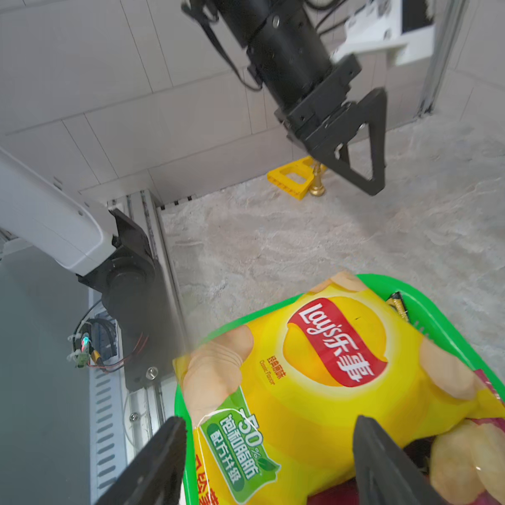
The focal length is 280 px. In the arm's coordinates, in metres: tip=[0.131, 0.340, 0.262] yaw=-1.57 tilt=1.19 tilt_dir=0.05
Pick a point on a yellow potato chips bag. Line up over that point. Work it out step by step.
Yellow potato chips bag: at (280, 384)
Where the gripper would land: (289, 474)
Offset right in the image ≈ -0.006 m
Offset up in the image ≈ 0.051 m
Image right, in the arm's axes = (cos(yaw), sin(yaw)) = (cos(-1.57), sin(-1.57)) = (0.001, -1.000)
Image up, in the arm's axes = (-sin(yaw), cos(yaw)) = (1.000, 0.001)
Move = offset right · image right + offset up · image up = -0.006 · (0.001, -1.000) + 0.051 · (1.000, 0.001) = (0.051, 0.006) m
New position = tip + move = (0.131, 0.340) + (0.051, 0.006) = (0.182, 0.346) m
Distance to move = √(0.051² + 0.006²) = 0.051 m
Lined up to begin with (within 0.02 m)? 0.051 ≥ 0.02, so no
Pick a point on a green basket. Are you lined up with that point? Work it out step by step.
Green basket: at (434, 325)
Where the gripper would land: (289, 474)
Offset right in the image ≈ 0.143 m
Offset up in the image ≈ 0.120 m
Image right, in the arm's axes = (cos(yaw), sin(yaw)) = (cos(-1.57), sin(-1.57)) = (0.001, -1.000)
Image up, in the arm's axes = (-sin(yaw), cos(yaw)) = (1.000, 0.001)
Move = offset right · image right + offset up · image up = 0.143 · (0.001, -1.000) + 0.120 · (1.000, 0.001) = (0.120, -0.143) m
New position = tip + move = (0.131, 0.340) + (0.120, -0.143) = (0.251, 0.197) m
Distance to move = √(0.120² + (-0.143)²) = 0.187 m
Lined up (within 0.02 m)? 0.187 ≥ 0.02, so no
